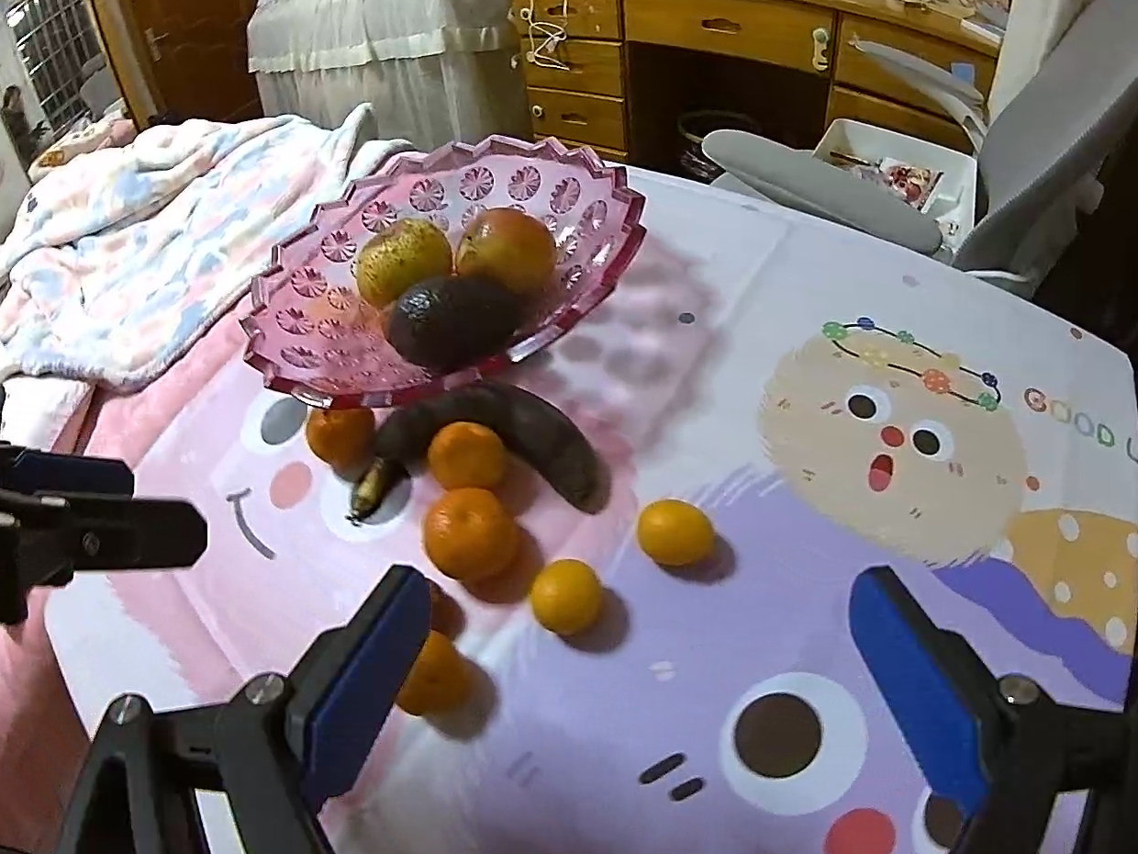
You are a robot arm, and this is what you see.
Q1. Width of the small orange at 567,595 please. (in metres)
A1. About 0.034m.

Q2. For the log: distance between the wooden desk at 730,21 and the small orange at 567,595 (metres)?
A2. About 1.156m.

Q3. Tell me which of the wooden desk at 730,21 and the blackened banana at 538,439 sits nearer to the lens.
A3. The blackened banana.

